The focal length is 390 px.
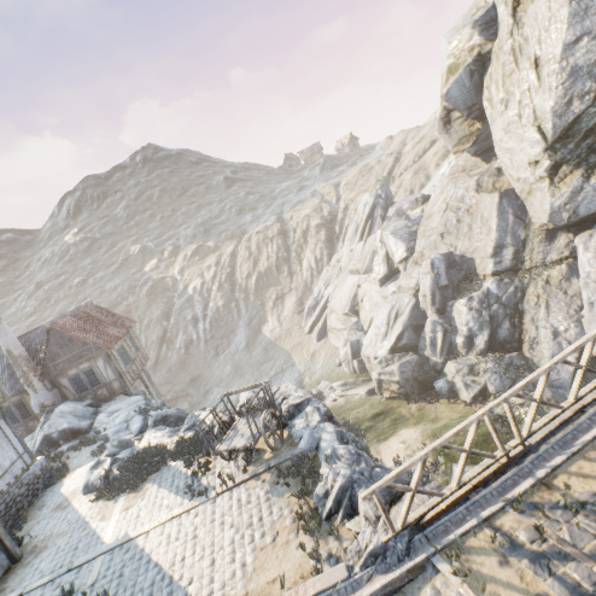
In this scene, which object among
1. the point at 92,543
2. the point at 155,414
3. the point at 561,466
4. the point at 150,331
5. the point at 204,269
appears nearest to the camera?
the point at 561,466

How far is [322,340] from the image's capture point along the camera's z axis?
4050 cm

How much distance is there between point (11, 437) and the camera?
50.1ft

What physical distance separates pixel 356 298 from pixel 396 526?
31.2 m

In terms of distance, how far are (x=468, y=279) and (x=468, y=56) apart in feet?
46.0

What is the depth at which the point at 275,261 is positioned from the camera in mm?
56126

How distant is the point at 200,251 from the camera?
70480 mm

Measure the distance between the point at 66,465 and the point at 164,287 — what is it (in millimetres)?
49619

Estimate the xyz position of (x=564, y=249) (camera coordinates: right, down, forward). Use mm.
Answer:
(14296, -2635, 22272)

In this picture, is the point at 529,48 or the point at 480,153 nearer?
the point at 529,48

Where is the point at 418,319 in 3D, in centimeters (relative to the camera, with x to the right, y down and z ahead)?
(857, 154, 2879)

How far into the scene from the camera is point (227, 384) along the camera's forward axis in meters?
42.1

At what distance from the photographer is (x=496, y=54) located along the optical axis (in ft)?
77.5

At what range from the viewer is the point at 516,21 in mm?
20724

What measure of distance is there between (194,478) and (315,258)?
42019 mm

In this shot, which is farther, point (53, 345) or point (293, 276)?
point (293, 276)

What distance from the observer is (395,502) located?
776 centimetres

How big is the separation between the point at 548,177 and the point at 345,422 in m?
17.5

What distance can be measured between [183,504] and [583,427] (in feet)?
31.2

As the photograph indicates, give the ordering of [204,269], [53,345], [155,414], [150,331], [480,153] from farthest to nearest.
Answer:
1. [204,269]
2. [150,331]
3. [480,153]
4. [53,345]
5. [155,414]

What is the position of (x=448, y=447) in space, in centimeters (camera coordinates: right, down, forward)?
(263, 264, 705)

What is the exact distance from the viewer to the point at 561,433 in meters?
7.73

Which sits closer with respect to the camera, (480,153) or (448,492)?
(448,492)
